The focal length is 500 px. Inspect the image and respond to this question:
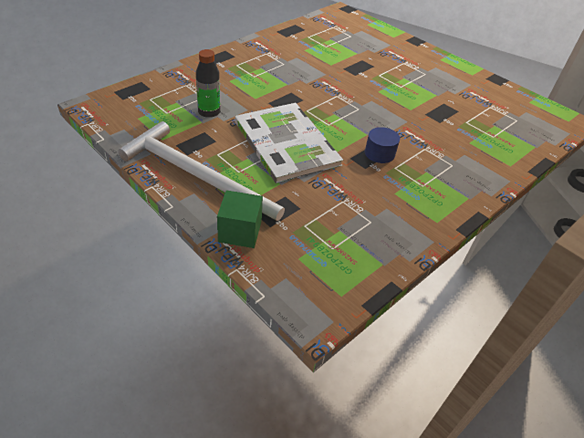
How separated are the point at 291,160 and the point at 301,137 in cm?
7.4

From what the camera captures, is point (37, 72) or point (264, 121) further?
point (37, 72)

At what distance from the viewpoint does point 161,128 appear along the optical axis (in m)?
0.953

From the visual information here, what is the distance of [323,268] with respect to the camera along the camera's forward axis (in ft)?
2.553

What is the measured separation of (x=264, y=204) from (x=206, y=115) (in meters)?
0.303

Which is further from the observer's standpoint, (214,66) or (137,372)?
(137,372)

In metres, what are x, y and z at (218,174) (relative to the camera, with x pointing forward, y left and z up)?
(0.871, 0.129, 0.078)

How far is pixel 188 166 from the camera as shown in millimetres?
888

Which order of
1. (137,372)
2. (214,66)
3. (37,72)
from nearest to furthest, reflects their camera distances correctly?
(214,66)
(137,372)
(37,72)

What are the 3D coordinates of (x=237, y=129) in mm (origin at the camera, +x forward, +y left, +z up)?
(1010, 111, 182)

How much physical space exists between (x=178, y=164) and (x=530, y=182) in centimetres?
65.4

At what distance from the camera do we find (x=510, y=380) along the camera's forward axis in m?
1.497

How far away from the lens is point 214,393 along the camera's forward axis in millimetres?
1385

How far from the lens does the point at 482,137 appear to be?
1052 millimetres

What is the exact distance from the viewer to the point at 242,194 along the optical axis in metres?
0.791

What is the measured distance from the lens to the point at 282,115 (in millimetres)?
1030

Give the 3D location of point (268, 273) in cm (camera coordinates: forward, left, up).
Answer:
(76.3, 3.6, -8.3)

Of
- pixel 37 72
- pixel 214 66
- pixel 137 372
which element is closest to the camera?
pixel 214 66

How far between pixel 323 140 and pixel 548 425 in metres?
1.053

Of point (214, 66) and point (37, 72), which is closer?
point (214, 66)

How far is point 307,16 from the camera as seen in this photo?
139.1 cm

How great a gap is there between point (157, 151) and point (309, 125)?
12.10 inches

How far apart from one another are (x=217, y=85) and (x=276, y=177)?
24.5 centimetres
